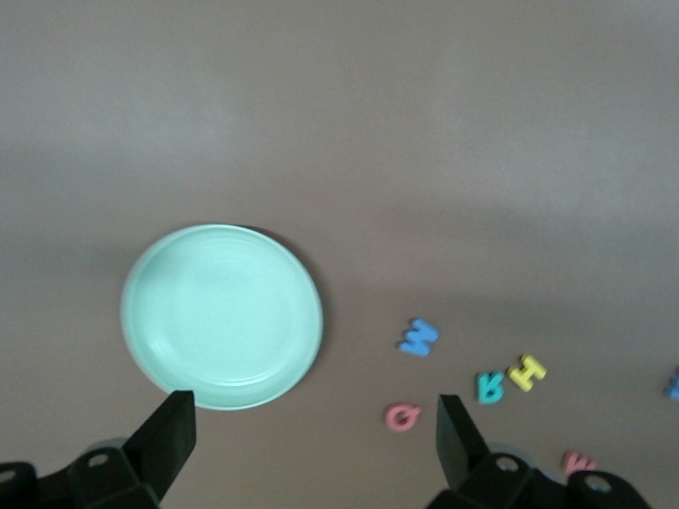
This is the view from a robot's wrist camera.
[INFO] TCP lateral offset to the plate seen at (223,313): left 11.6 cm
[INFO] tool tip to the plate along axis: 26.9 cm
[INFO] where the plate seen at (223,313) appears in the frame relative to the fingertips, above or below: above
